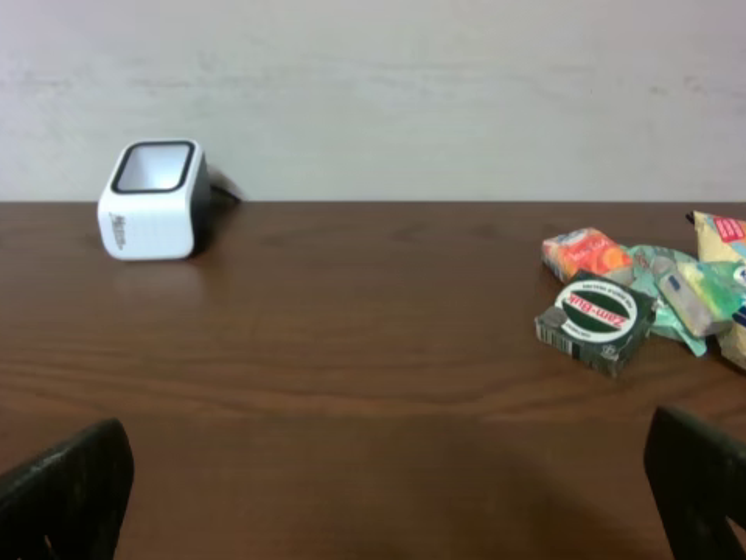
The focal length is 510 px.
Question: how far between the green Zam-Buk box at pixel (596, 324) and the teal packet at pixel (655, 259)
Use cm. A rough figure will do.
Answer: about 12 cm

